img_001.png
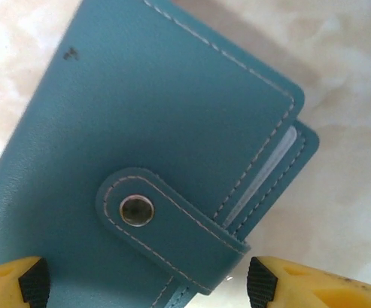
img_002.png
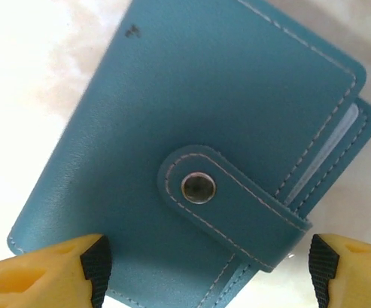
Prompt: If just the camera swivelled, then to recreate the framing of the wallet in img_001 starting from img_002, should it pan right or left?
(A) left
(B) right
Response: B

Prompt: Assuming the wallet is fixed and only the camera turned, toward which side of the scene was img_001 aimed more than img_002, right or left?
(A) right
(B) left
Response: A

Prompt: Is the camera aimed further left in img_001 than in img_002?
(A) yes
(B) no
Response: B

